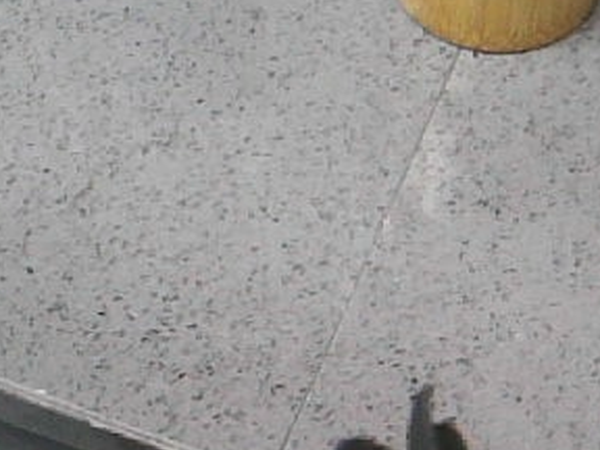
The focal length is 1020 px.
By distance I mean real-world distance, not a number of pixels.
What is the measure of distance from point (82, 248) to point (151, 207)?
2.7 cm

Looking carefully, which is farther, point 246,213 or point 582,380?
point 246,213

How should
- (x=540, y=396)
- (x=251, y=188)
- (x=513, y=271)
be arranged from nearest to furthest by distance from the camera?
1. (x=540, y=396)
2. (x=513, y=271)
3. (x=251, y=188)

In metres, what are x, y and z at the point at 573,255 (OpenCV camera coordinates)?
(0.090, 0.010, 0.332)

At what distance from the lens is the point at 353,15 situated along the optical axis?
0.395 meters

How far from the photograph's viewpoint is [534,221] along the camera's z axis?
340 mm

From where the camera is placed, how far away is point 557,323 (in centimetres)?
31.9

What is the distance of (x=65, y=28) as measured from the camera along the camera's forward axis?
0.403 metres

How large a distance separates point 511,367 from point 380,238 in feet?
0.205

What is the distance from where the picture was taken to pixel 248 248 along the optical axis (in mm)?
343

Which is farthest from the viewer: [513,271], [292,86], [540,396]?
[292,86]

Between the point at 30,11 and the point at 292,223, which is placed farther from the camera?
the point at 30,11

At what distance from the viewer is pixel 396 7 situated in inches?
15.61

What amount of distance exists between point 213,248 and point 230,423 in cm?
6.2

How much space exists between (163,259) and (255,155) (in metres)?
0.051

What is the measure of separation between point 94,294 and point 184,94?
8.5 cm

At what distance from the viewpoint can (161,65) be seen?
38.9cm

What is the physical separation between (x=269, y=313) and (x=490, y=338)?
0.232 feet

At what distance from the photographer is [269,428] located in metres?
0.309

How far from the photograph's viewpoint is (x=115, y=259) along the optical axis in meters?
0.345

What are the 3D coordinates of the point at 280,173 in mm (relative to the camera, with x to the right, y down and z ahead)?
(-7, -18, 359)

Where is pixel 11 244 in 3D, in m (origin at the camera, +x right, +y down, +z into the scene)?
(-0.095, 0.007, 0.351)

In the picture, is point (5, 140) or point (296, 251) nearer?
point (296, 251)
